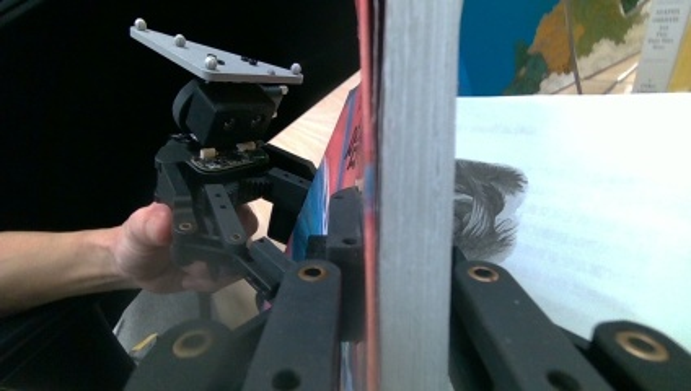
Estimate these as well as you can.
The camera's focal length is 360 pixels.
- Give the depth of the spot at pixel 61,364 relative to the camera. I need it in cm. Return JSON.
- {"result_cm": 35.8}
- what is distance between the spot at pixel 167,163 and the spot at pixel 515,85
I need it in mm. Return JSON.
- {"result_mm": 262}
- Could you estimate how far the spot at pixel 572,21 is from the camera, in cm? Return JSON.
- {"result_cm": 27.3}
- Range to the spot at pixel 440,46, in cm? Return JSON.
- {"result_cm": 5.9}
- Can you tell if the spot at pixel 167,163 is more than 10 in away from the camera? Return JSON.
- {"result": false}
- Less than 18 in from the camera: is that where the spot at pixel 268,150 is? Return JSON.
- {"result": true}
